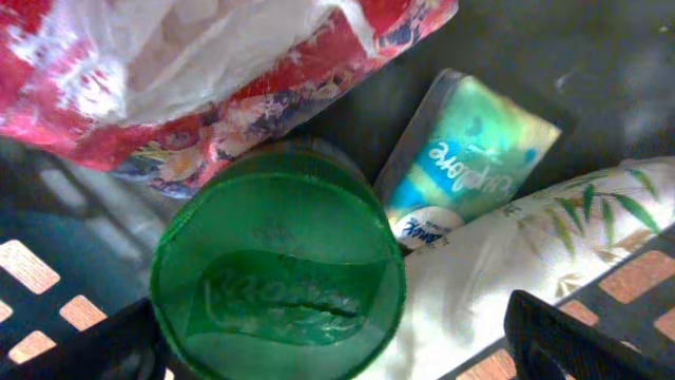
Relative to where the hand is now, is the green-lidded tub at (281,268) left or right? The green-lidded tub at (281,268)? left.
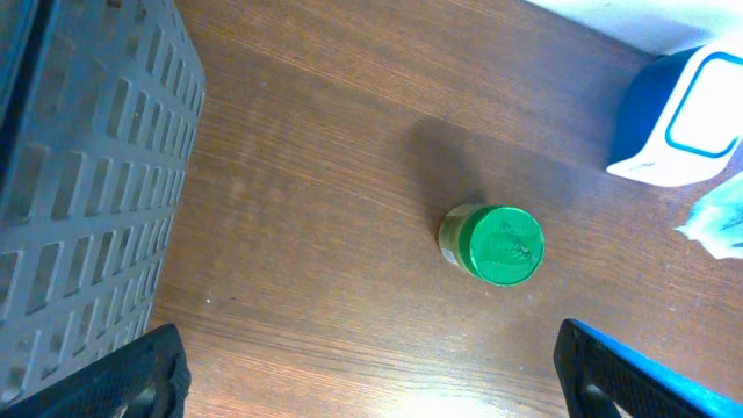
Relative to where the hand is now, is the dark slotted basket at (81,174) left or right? The dark slotted basket at (81,174)? left.
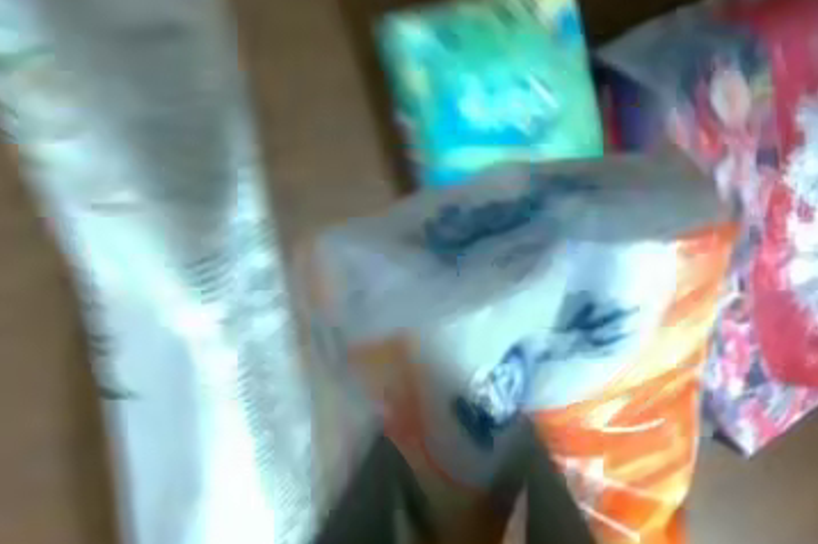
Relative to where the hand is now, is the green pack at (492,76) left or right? The green pack at (492,76)? right.
